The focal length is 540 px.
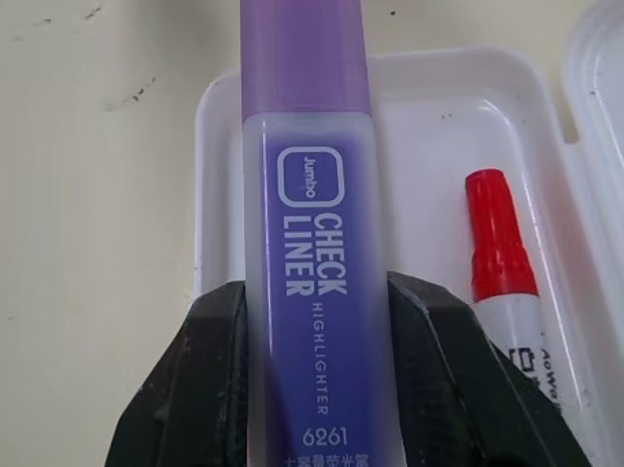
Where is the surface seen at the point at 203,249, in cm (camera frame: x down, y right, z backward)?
(0.4, -2.7, -13.7)

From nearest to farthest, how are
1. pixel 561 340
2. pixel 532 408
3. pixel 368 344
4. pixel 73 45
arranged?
1. pixel 532 408
2. pixel 368 344
3. pixel 561 340
4. pixel 73 45

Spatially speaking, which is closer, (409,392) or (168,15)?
(409,392)

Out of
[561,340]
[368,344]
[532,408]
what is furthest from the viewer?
[561,340]

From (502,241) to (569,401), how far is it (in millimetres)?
39

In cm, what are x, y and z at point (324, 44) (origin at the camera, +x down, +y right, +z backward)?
(-3.6, 0.2, -10.4)

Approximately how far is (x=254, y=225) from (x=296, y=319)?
18 millimetres

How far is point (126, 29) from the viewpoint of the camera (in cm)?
17.2

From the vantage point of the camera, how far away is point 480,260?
13.1 cm

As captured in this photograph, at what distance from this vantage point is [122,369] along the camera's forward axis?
0.128 m

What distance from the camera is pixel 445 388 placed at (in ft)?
0.224

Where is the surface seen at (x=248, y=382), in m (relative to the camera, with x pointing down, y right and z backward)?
(0.024, -0.010, -0.086)

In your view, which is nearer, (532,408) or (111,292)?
(532,408)

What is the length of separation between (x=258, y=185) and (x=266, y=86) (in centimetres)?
2.0

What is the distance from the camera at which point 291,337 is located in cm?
8.6

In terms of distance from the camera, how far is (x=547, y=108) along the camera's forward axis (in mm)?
152

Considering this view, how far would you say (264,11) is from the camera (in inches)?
4.19

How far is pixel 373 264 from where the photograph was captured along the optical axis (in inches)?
3.64

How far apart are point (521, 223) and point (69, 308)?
118 mm

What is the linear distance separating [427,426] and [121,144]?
0.386 feet

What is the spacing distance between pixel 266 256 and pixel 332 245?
1.1 centimetres

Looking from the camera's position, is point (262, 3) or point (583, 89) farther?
point (583, 89)

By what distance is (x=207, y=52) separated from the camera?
0.550ft
